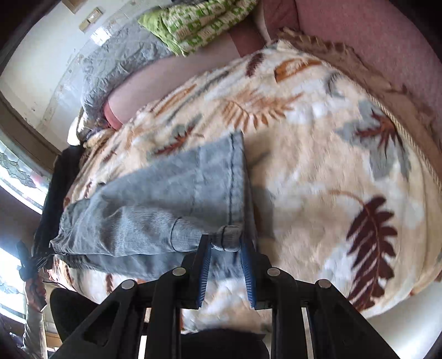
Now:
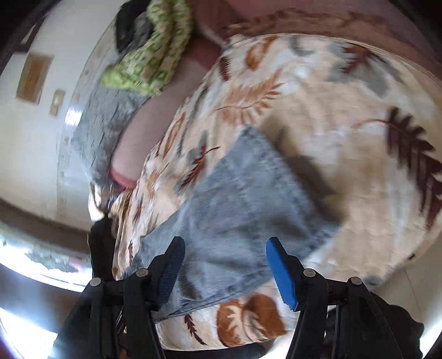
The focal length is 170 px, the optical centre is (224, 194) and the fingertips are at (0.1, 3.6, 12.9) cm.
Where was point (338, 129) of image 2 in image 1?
[314, 184]
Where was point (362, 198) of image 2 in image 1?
[295, 259]
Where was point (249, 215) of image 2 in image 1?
[190, 209]
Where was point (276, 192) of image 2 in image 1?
[221, 206]
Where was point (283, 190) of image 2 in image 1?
[227, 209]
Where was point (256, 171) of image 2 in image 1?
[218, 175]
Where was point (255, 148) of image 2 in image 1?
[230, 154]
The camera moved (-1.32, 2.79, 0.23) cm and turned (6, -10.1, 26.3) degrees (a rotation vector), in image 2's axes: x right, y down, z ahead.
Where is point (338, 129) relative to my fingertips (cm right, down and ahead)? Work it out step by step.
Match in image 1: (314, 184)
Lens distortion: too large to triangulate
Depth ≈ 14.2 cm
Right of the camera ≈ 12.2 cm
Down from the camera ≈ -7.0 cm
From the fingertips = (right, down, depth) - fingertips = (12.2, -7.0, 14.2) - (0.1, 3.6, 12.9) = (12.1, -10.6, 1.3) cm
Between the fingers? no
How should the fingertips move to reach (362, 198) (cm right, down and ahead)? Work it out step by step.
Match in image 1: (295, 259)
Lens distortion: large, but it mostly cancels out here
Corrected for the turn = (295, 259) rotated by (-6, 10.1, -26.3) degrees = (367, 236)
Disparity in y = 236 - 198 = 38 px
Pixels from centre = 236 - 194 = 42 px
Depth = (focal length × move down - pixels from centre × move ahead) / disparity = (170 × 2.79 - 42 × 0.23) / 38 = (474.3 - 9.66) / 38 = 464.64 / 38 = 12.2 cm
Right of the camera ≈ 13.1 cm
Down from the camera ≈ 0.4 cm
From the fingertips = (right, down, depth) - fingertips = (13.1, 0.4, 12.2) - (0.1, 3.6, 12.9) = (13.0, -3.2, -0.7) cm
Between the fingers? no
